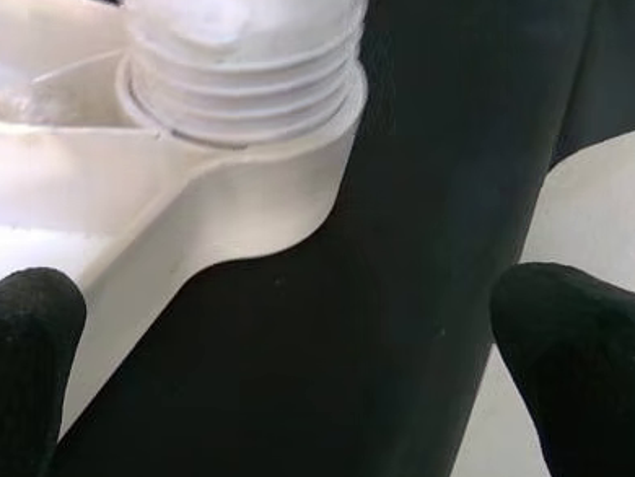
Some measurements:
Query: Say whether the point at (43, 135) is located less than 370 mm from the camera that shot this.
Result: yep
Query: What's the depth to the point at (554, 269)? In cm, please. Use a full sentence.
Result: From the lens, the point at (554, 269) is about 10.1 cm away.
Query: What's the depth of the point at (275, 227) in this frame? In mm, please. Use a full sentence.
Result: The camera is separated from the point at (275, 227) by 200 mm.
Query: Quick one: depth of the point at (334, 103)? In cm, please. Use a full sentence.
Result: The estimated depth of the point at (334, 103) from the camera is 17.4 cm.
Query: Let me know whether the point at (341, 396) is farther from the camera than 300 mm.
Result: nope
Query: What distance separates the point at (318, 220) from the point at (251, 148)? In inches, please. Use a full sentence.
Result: The point at (318, 220) and the point at (251, 148) sit about 2.0 in from each other.
